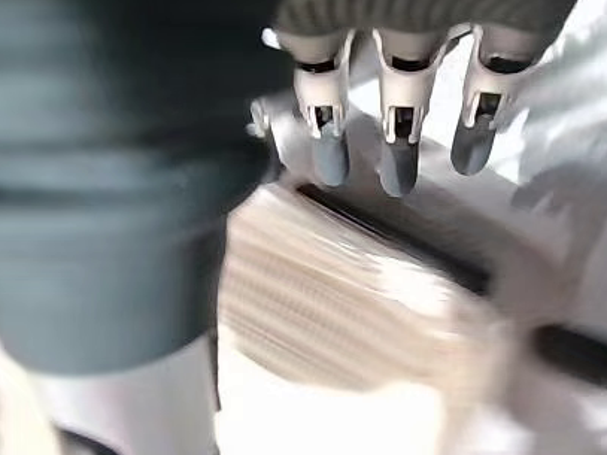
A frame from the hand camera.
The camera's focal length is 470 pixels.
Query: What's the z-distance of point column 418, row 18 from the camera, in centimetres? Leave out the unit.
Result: 8.4
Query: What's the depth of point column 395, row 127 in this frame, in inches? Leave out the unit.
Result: 7.1
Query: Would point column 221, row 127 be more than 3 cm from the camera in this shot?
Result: Yes
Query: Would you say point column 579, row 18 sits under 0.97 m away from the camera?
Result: Yes
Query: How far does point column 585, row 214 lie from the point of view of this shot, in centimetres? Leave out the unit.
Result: 53.3
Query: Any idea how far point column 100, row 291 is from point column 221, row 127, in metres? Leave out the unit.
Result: 0.028
